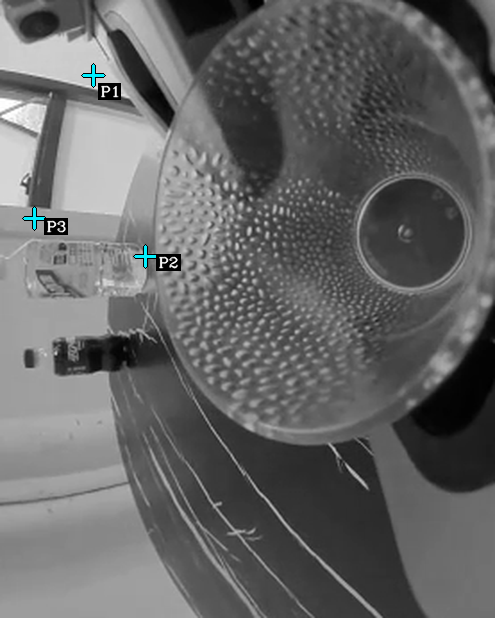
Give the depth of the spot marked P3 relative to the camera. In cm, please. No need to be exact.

Estimated at 68 centimeters.

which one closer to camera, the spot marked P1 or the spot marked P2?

The spot marked P2 is nearer the lens.

